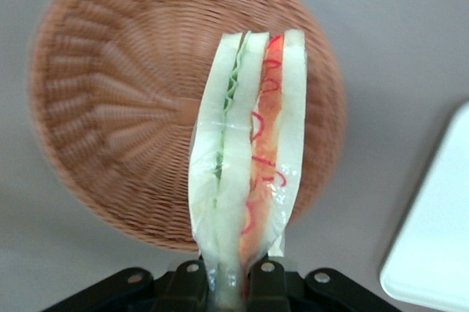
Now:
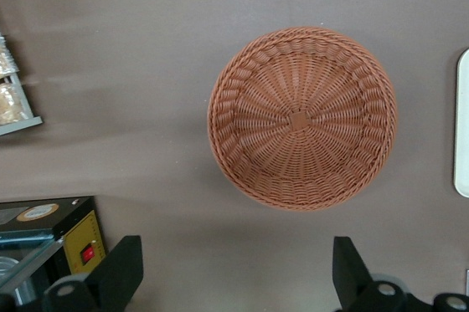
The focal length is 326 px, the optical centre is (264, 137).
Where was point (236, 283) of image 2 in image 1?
[46, 298]
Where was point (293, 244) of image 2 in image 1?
hidden
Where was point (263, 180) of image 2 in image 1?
[111, 179]
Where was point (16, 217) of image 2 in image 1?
out of view
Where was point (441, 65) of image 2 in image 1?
[428, 110]
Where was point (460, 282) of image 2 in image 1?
out of view
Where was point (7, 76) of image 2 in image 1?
out of view
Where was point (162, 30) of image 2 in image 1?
out of view
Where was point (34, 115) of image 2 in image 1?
out of view
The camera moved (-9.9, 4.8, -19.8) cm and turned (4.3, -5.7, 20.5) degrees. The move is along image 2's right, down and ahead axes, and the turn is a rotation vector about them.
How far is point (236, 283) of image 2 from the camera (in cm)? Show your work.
Same point in image 1: (46, 298)
Lens distortion: small
Without the rotation = (46, 298) rotated by (-4.3, 5.7, -20.5) degrees = (153, 382)
Parallax in y = 382 - 283 = 99 px
Pixels from centre = 382 - 137 = 245 px
Depth = (focal length × move down - pixels from centre × move ahead) / parallax = (326 × 4.8 - 245 × (-19.8)) / 99 = (1564.8 - (-4851)) / 99 = 6415.8 / 99 = 64.8 cm
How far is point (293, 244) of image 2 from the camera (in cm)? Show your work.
Same point in image 1: hidden, so can't triangulate
Estimated depth ≈ 61.9 cm
